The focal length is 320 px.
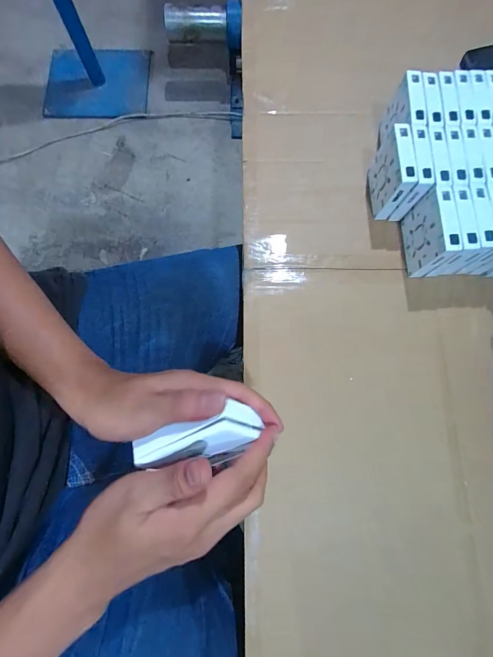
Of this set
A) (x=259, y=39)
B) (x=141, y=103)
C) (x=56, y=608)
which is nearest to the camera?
(x=56, y=608)

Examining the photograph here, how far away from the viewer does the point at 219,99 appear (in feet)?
4.979

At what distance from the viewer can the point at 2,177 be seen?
51.97 inches

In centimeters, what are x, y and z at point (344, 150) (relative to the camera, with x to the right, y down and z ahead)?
(15.7, -28.6, 50.7)

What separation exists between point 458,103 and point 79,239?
49.67 inches

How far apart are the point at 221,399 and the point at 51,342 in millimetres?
171

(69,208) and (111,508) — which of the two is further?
(69,208)

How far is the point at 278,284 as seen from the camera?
1.465 ft

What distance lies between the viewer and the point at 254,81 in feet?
1.772

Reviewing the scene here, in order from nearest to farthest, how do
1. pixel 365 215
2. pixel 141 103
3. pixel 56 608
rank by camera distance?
pixel 56 608 < pixel 365 215 < pixel 141 103

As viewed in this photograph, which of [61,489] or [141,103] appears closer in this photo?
[61,489]

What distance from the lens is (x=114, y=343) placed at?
1.217ft

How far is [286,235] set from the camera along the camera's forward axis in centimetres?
46.8

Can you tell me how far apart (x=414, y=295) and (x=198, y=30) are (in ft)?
4.727

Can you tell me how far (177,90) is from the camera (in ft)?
4.714

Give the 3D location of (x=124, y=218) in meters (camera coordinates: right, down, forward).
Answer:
(-0.494, -0.448, 1.278)

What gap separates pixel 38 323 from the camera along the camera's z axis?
0.286m

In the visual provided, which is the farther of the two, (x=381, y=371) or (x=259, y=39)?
(x=259, y=39)

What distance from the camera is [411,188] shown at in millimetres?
404

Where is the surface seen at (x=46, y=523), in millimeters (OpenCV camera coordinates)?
(-185, 180, 291)

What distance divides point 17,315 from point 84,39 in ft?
5.132

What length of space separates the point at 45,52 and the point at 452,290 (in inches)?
80.86

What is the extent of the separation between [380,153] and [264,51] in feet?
1.008
